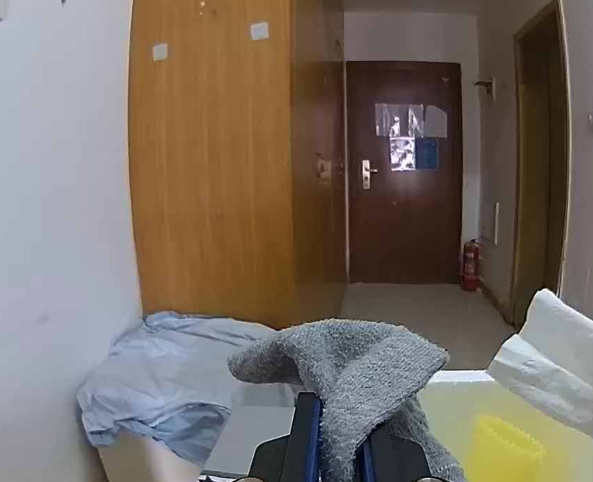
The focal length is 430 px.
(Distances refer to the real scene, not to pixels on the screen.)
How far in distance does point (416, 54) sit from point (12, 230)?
357.4cm

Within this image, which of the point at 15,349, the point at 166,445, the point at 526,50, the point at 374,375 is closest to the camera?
the point at 374,375

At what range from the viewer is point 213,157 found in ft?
4.634

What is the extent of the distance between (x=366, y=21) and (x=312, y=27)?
7.137 ft

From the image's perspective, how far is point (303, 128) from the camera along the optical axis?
1.596 metres

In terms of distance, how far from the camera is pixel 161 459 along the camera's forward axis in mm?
1027

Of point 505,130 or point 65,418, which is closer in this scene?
point 65,418

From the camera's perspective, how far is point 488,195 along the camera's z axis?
334.1cm

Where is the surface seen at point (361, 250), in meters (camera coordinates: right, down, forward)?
(0.589, 0.081, 3.904)

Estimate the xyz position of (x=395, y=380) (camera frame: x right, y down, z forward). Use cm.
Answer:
(2.5, 3.5, 10.2)

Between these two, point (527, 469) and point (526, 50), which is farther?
point (526, 50)

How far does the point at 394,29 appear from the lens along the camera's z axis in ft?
11.639

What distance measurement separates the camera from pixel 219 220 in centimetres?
144.5

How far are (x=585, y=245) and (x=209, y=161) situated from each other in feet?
5.409

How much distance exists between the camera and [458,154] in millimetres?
3618

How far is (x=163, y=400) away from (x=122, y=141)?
890 mm

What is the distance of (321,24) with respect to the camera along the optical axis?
6.901 ft

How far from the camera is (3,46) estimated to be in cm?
81.0

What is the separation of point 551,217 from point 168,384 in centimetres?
233.6

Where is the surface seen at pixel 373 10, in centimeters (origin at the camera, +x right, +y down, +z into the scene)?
(64.7, -214.0, 352.6)

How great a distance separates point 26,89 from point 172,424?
0.961m

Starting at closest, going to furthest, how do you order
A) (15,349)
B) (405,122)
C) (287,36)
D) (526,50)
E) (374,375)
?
(374,375)
(15,349)
(287,36)
(526,50)
(405,122)

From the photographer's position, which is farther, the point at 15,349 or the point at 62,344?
the point at 62,344
